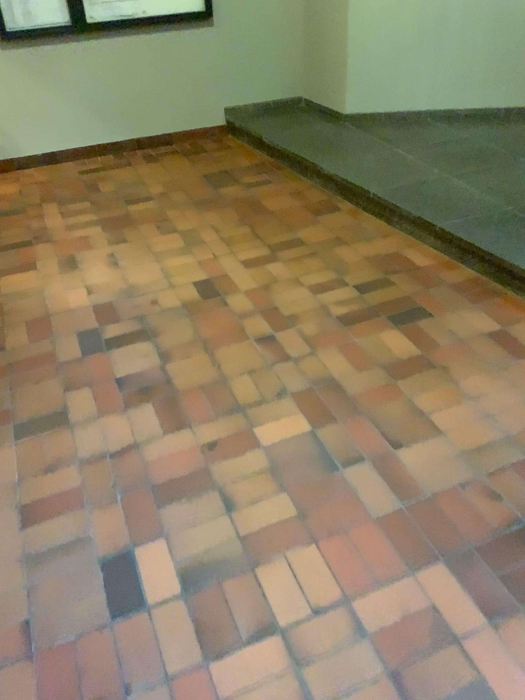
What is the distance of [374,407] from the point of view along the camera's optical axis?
2.17 meters

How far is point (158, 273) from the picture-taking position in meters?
3.06

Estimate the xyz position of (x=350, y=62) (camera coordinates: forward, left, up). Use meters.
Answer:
(4.25, -0.65, 2.05)

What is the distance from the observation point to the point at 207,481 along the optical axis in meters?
1.93

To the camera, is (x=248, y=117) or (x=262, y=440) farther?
(x=248, y=117)

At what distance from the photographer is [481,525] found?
5.71 ft

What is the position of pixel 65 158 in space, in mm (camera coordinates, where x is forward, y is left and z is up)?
(4504, 1518, 1426)

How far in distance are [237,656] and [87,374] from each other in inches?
52.3

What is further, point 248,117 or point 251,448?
point 248,117

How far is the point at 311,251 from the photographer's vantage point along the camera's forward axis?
3.18 metres

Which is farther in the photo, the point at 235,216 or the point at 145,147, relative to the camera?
the point at 145,147

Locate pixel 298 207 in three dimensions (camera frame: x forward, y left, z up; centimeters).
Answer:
(365, -23, 85)

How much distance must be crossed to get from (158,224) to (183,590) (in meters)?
2.43

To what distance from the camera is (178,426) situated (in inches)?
84.4

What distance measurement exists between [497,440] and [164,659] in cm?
128

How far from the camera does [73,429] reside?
2.15m

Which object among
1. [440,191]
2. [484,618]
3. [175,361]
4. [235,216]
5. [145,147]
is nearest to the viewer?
[484,618]

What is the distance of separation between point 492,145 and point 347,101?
3.79ft

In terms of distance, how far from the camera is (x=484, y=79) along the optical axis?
4328mm

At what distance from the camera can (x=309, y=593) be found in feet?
5.23

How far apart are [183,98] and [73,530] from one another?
3.76 m

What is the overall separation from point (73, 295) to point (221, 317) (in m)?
0.80

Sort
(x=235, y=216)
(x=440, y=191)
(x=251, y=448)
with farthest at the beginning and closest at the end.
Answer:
(x=235, y=216) → (x=440, y=191) → (x=251, y=448)
